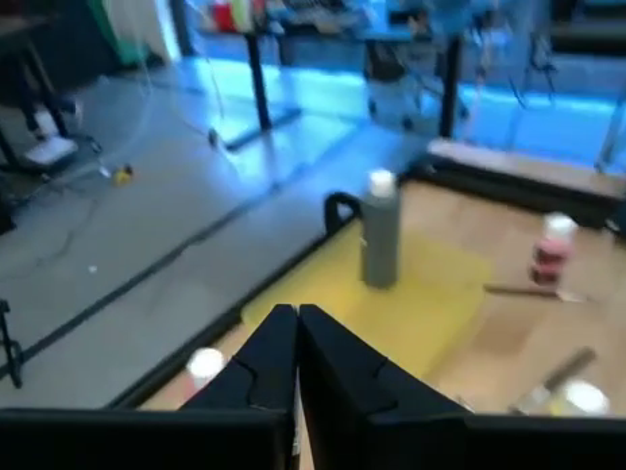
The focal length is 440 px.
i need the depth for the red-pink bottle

20.2 inches

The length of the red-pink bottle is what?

3.6 inches

